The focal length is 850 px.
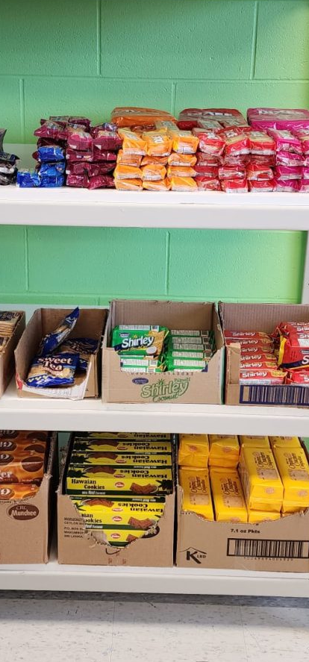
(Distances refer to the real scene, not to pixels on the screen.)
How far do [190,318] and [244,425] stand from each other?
458 mm

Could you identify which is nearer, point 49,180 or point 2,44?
point 49,180

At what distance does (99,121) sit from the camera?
2.64 m

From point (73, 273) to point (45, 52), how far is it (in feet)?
2.35

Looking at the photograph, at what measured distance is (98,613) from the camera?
8.18ft

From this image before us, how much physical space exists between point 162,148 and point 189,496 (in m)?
0.98

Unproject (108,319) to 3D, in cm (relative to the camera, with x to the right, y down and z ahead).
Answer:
(-13, -4, 242)

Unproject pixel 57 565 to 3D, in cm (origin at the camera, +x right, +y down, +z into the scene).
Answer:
(-27, 66, 241)

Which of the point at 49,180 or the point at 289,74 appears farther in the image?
the point at 289,74

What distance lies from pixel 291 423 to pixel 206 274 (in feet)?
2.39

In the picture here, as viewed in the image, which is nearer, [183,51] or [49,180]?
[49,180]

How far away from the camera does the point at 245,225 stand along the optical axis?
80.7 inches

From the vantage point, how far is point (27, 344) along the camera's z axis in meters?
2.36

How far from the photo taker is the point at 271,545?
2.38 m

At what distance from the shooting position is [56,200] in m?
2.05

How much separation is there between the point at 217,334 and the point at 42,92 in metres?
0.95

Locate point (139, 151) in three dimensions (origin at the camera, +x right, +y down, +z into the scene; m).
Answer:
(-0.04, -0.44, 2.06)

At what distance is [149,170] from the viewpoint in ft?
6.79

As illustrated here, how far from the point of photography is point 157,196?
2063 millimetres

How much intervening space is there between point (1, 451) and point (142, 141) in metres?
1.01

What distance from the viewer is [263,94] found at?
2613 mm
